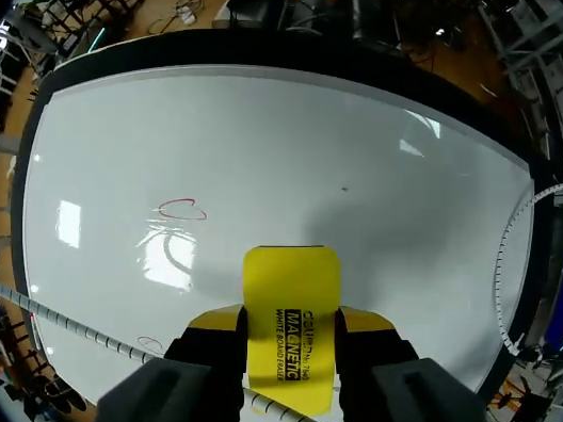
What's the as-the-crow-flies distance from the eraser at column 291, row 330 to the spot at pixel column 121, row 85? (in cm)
roughly 31.8 centimeters
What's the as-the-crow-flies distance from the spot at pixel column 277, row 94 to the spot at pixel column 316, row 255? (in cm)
roughly 16.4 centimeters
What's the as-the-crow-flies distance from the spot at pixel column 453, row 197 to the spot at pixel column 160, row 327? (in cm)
roughly 34.7 centimeters
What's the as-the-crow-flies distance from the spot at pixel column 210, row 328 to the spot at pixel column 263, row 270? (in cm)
roughly 3.6 centimeters
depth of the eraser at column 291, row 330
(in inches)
Approximately 3.7 inches.
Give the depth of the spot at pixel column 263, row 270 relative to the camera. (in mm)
Roughly 100 millimeters.
